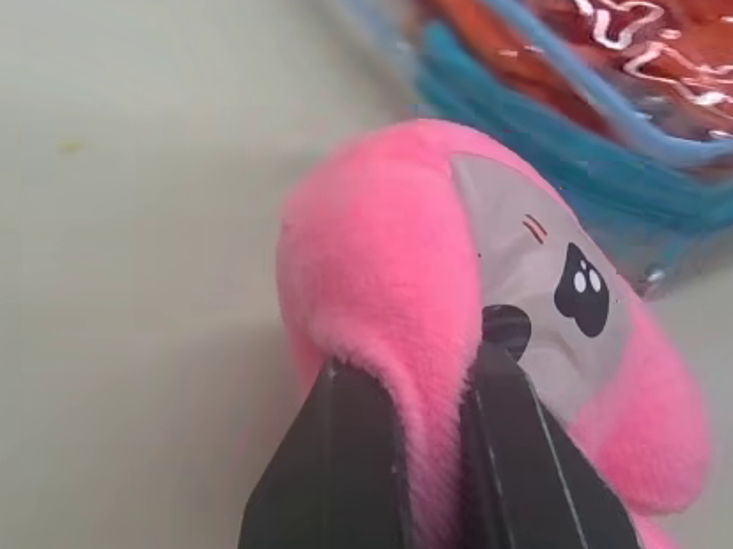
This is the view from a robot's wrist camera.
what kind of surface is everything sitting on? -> it's a plain, pale off-white surface.
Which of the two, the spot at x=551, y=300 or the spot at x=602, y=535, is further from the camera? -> the spot at x=551, y=300
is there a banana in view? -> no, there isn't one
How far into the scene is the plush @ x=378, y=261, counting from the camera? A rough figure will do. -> 8 cm
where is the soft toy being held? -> between the dark gripper jaws
